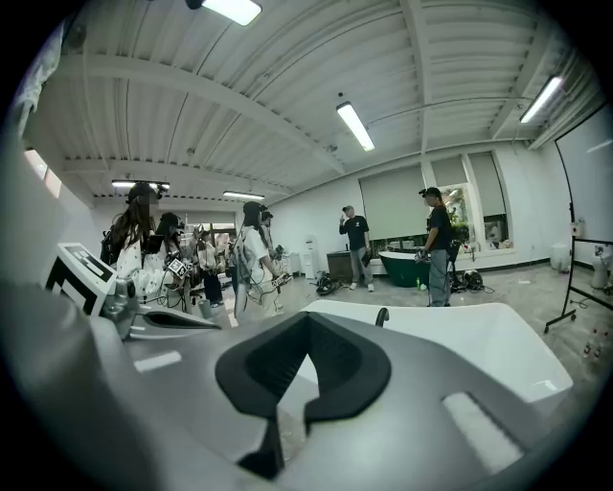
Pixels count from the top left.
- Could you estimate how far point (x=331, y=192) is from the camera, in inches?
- Around 140.4 inches.
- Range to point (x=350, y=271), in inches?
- Around 116.1 inches.
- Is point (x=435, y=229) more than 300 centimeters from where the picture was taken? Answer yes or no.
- No.
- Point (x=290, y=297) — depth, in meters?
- Around 2.641 meters.
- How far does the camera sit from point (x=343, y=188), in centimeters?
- Around 340.3 centimeters.
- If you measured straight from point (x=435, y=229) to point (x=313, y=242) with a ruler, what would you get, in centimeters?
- Around 290.9 centimeters.
